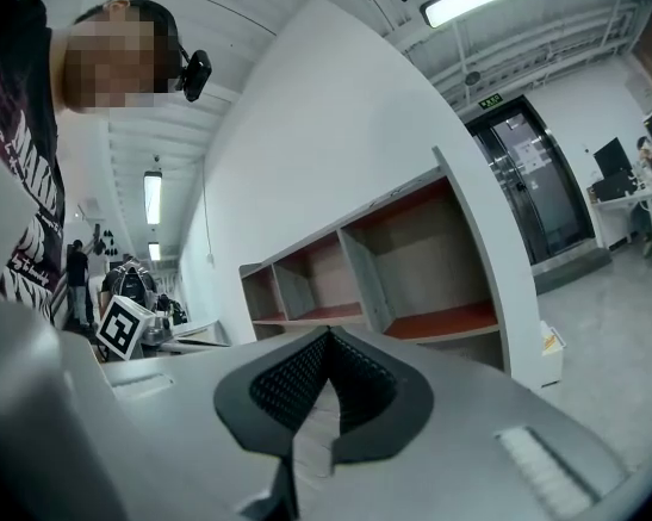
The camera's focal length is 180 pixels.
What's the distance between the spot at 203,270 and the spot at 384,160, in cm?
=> 224.8 cm or so.
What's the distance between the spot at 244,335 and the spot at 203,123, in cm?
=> 205.6 cm or so.
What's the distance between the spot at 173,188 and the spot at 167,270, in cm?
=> 400.7 cm or so.
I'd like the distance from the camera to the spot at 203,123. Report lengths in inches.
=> 52.7 in or so.
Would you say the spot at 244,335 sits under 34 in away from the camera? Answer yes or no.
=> no
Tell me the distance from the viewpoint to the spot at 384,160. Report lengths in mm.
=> That's 424 mm.
